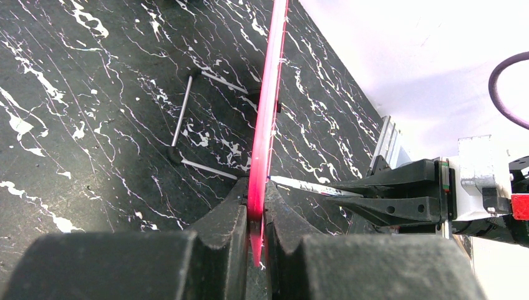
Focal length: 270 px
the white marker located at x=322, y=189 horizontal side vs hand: right
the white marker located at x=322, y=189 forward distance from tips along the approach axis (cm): 9.7
